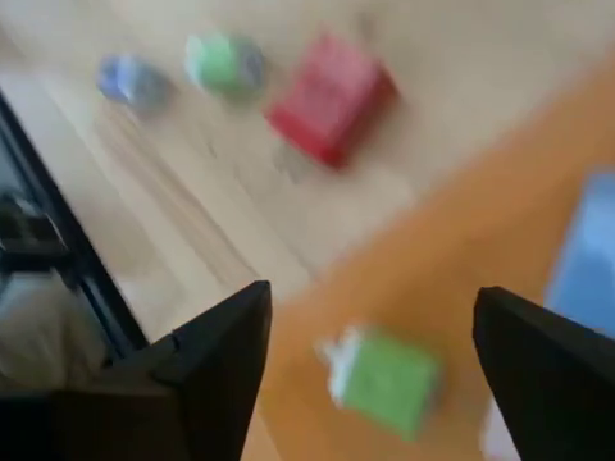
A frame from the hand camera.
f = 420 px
Depth check: which is nearer the camera, the surface at [477, 436] or the surface at [308, 176]?
Options: the surface at [308, 176] | the surface at [477, 436]
=> the surface at [477, 436]
Depth check: which is nearer the camera, the surface at [541, 439] or the surface at [355, 363]?
Options: the surface at [355, 363] | the surface at [541, 439]
=> the surface at [541, 439]
Depth check: which is nearer the camera, the surface at [545, 327] or the surface at [192, 299]?
Options: the surface at [545, 327] | the surface at [192, 299]
=> the surface at [545, 327]
Report the point-to-point distance between the surface at [355, 363] and the surface at [192, 299].
Options: 135 mm | 62 mm | 91 mm
=> 135 mm
depth from camera for the surface at [469, 421]
Options: 177 mm | 281 mm
=> 177 mm
